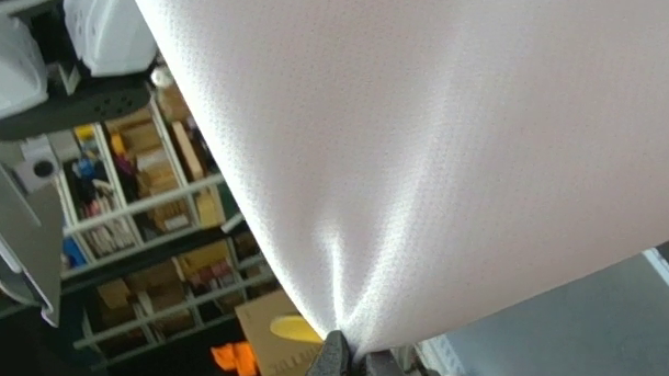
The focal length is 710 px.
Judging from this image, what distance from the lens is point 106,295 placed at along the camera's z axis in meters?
4.751

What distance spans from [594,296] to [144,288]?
4677mm

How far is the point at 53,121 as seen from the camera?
583 millimetres

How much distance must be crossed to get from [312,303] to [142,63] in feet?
1.597

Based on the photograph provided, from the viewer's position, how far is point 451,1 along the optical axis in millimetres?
141

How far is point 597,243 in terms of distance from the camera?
0.133m

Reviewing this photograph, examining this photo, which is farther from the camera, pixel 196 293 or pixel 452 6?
pixel 196 293

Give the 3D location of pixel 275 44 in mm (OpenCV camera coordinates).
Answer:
(-11, -28, 142)

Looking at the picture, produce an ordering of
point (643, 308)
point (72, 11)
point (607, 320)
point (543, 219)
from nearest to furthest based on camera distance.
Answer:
point (543, 219) → point (643, 308) → point (607, 320) → point (72, 11)

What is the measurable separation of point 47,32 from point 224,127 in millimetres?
495

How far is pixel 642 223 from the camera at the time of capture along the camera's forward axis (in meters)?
0.134

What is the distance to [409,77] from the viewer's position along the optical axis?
138mm

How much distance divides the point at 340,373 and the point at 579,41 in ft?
0.256

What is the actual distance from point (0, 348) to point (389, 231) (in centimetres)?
503.6

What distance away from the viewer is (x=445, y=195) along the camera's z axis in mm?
128

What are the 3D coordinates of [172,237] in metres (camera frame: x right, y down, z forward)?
(-1.020, 0.321, 4.533)

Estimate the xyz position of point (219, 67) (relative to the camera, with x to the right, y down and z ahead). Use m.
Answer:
(-0.022, -0.024, 0.144)

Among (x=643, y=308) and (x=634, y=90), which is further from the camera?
(x=643, y=308)

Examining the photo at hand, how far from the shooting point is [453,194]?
128 millimetres

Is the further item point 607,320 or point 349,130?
point 607,320

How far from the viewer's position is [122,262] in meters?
4.505

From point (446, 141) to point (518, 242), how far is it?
0.90 inches

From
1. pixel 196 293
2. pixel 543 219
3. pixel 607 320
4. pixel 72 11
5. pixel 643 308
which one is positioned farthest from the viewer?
pixel 196 293
